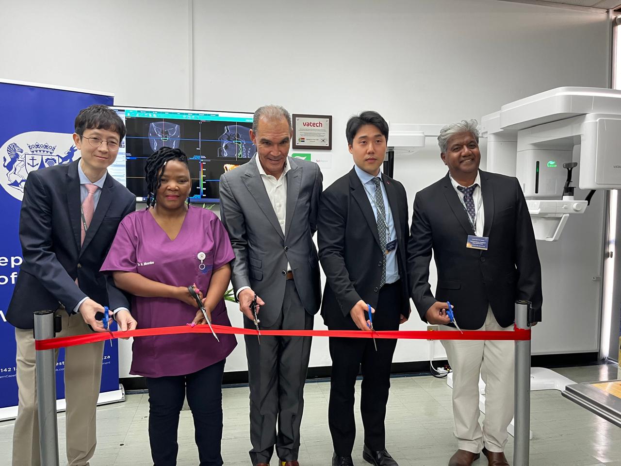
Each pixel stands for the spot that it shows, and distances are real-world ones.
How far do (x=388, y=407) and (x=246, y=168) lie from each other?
1960 millimetres

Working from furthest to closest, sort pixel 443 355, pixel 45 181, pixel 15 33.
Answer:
1. pixel 443 355
2. pixel 15 33
3. pixel 45 181

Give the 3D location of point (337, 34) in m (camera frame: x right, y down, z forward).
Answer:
(0.21, -1.52, 3.50)

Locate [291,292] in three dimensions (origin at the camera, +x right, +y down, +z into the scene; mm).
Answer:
(-89, 277, 2109)

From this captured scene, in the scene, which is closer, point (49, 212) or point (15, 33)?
point (49, 212)

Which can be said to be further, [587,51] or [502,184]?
[587,51]

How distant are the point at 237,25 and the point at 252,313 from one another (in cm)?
233

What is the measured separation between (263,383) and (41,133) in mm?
2081

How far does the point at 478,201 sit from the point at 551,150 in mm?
1130

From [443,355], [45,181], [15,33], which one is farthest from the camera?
[443,355]

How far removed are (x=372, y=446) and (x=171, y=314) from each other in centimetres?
123

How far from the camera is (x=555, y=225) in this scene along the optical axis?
297cm

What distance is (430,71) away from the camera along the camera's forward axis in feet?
12.0

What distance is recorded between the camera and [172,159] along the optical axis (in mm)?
1846

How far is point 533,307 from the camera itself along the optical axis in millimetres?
2166

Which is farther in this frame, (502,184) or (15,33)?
(15,33)

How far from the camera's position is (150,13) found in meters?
3.25

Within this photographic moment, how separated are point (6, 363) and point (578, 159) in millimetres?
4406

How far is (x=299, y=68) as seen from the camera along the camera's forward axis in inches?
137

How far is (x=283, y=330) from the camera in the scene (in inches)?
80.0

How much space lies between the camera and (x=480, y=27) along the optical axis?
3.70 m

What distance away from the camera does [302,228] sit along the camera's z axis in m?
2.14

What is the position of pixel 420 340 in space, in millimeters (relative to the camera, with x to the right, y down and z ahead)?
(911, 887, 3775)
